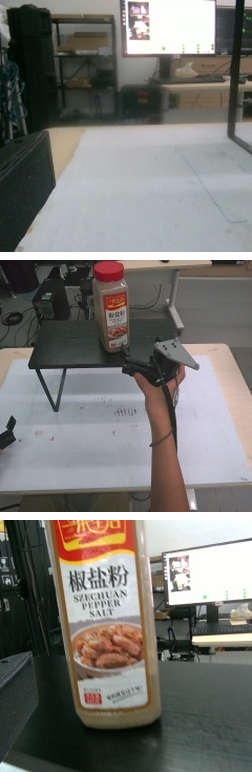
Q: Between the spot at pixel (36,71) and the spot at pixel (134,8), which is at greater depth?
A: the spot at pixel (36,71)
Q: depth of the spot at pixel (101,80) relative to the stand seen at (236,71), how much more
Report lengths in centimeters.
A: roughly 267 cm
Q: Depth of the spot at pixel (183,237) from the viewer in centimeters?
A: roughly 16 cm
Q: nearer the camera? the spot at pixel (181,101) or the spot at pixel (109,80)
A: the spot at pixel (181,101)
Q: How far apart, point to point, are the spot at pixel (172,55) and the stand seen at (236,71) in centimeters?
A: roughly 128 cm
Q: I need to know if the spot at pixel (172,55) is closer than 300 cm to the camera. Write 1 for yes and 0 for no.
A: 1
